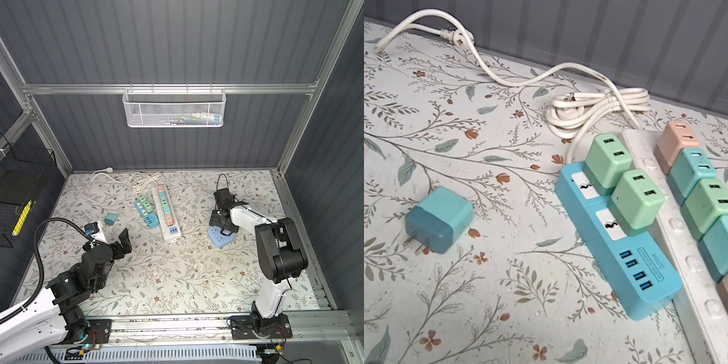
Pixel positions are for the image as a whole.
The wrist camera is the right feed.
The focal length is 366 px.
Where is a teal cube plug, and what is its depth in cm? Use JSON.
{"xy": [439, 220], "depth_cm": 31.4}
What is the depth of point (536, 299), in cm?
31.7
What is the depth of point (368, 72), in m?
0.467
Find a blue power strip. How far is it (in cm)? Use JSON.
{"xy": [632, 277], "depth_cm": 31.7}
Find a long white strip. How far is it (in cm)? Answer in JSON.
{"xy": [694, 293], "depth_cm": 32.2}
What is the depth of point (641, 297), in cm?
30.7
